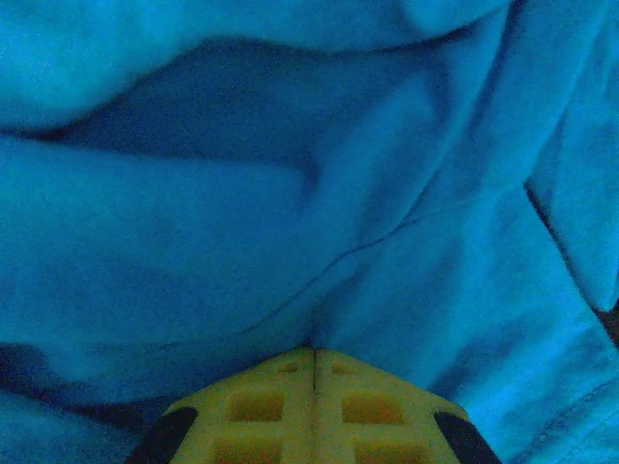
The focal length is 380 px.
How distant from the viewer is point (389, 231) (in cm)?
8.0

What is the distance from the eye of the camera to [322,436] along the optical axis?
56 millimetres

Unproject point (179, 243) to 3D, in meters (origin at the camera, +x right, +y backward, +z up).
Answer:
(-0.023, -0.068, -0.002)

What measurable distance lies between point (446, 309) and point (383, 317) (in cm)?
1.4

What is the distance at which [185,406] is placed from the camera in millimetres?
64

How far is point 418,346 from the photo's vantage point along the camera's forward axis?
0.086 m

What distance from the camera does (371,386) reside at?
0.233 ft

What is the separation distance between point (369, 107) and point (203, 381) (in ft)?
0.219

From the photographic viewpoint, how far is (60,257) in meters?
0.064

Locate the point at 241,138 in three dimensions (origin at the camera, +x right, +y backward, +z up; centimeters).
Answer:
(-1.3, -7.3, 1.8)

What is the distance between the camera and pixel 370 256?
0.082m

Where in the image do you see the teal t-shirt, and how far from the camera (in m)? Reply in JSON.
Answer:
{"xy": [242, 222], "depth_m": 0.071}

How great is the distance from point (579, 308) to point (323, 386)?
69 mm

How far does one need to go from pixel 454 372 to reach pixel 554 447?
3.4 centimetres

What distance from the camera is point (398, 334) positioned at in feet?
0.280
